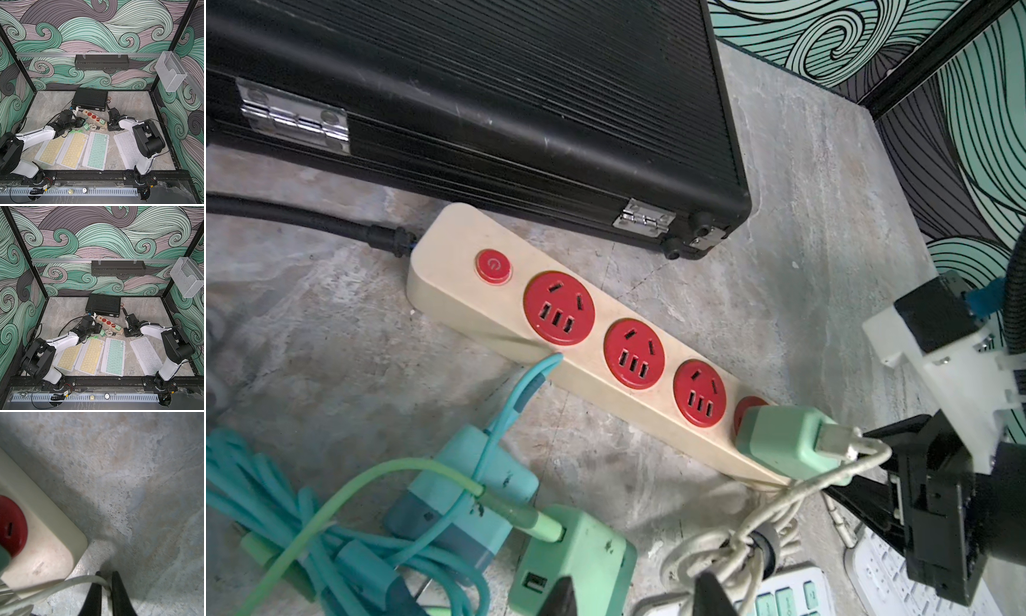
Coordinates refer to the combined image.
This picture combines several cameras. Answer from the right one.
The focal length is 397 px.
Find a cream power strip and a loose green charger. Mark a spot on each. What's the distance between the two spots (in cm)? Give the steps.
Cream power strip: at (568, 344), depth ≈ 19.2 cm
Loose green charger: at (586, 569), depth ≈ 15.8 cm
Gap across the image ≈ 8.6 cm
Depth gap = 19.2 - 15.8 = 3.4 cm
Distance = √(gap across the image² + depth gap²) = √(8.6² + 3.4²) = 9.2 cm
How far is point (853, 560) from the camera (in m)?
0.28
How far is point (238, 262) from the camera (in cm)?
16.2
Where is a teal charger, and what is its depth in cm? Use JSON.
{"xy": [485, 529], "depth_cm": 15.3}
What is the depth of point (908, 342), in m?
0.21
